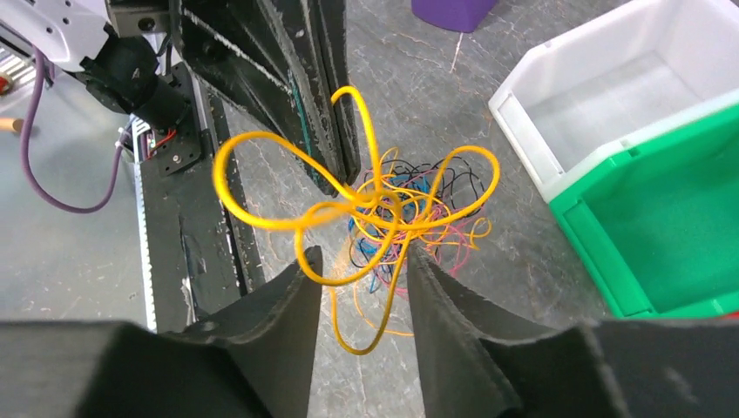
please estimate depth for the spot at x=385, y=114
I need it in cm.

I'd estimate 44.8 centimetres.

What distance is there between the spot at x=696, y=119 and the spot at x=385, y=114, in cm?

That's roughly 28.5 centimetres.

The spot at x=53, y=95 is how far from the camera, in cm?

Approximately 68.6 centimetres.

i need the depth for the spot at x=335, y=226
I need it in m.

0.417 metres, roughly.

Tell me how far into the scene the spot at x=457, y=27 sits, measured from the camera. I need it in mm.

I'd estimate 453 millimetres.

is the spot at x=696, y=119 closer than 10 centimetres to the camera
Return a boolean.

False

